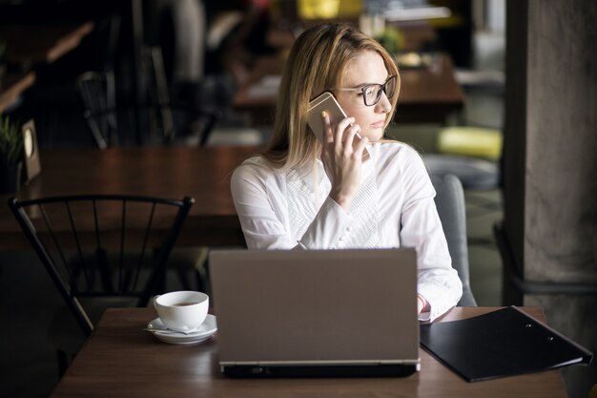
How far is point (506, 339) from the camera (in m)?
2.58
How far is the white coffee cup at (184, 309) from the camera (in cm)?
272.3
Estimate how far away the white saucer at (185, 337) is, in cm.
269.8
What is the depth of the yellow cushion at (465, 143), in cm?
711.9
